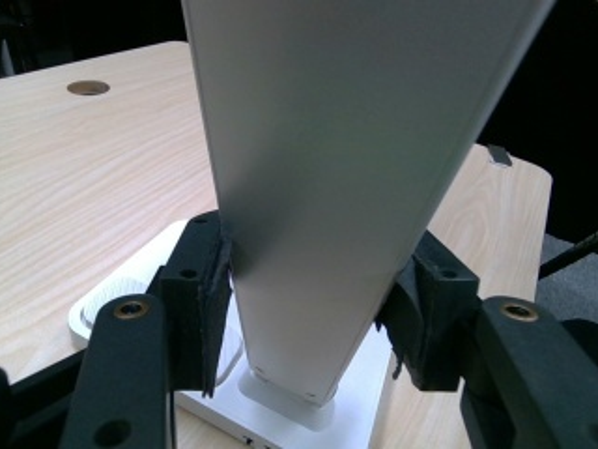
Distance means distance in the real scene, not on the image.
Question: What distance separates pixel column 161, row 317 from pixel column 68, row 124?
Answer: 41.6 centimetres

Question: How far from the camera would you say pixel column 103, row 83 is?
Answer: 49.6 centimetres

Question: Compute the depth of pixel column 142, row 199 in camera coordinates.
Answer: 32.7 centimetres

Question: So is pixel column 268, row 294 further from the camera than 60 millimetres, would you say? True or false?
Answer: true

